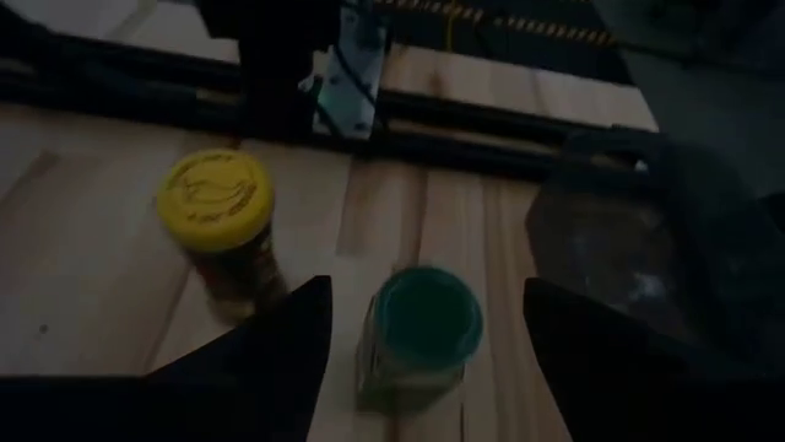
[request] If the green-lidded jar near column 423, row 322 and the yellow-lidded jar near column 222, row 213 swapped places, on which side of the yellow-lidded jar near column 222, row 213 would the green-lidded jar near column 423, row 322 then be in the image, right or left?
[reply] left
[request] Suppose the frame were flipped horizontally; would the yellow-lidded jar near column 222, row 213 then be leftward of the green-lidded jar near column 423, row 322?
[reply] no
